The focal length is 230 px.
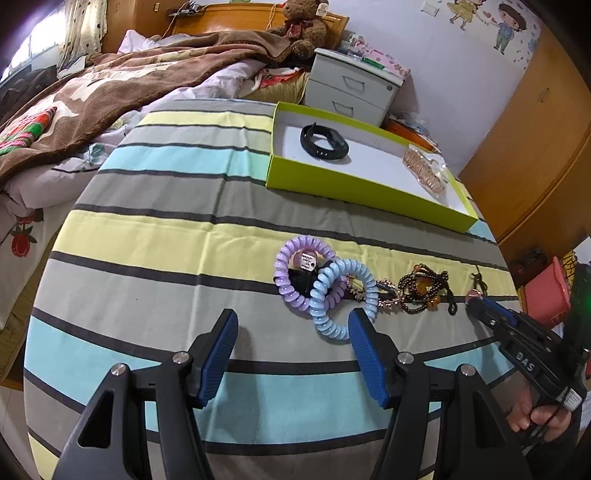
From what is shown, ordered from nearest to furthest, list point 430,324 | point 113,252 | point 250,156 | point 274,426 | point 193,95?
point 274,426
point 113,252
point 430,324
point 250,156
point 193,95

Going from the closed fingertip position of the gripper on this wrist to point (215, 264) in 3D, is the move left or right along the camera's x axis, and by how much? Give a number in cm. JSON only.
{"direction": "left", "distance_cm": 5.2}

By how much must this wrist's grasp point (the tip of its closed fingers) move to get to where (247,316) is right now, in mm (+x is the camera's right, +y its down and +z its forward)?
(-27, 4, 4)

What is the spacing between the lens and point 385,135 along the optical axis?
0.290 meters

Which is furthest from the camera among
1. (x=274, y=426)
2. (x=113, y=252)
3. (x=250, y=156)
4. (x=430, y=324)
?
(x=250, y=156)

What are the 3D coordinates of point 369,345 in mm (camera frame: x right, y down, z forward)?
(34, 40, 89)

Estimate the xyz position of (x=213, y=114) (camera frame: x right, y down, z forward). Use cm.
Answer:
(-11.1, -19.7, 26.3)

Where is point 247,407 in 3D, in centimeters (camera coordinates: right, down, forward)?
(-2.5, 8.6, 10.5)

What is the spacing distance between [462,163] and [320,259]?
5.106ft

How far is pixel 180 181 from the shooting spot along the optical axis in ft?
0.591

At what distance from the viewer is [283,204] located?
0.193m

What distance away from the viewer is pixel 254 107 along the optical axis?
29.4 cm

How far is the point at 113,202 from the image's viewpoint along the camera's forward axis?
0.495 ft

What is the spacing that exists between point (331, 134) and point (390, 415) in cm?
29.9

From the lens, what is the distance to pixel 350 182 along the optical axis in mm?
191

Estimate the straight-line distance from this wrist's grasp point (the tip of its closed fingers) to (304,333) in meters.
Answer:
0.019

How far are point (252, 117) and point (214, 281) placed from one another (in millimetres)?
245

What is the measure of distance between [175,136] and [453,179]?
0.393 meters

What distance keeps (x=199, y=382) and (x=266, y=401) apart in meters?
0.061

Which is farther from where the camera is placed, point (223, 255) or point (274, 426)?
point (223, 255)

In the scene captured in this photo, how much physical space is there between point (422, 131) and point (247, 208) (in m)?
1.353

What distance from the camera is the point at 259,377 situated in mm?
117

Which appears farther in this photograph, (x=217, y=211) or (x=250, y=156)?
(x=250, y=156)

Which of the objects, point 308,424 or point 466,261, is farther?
point 466,261

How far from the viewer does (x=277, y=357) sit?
125 millimetres

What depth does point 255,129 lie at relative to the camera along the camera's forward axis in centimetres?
25.3

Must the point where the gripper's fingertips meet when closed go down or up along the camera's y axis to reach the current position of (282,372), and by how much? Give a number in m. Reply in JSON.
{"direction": "down", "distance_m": 0.035}
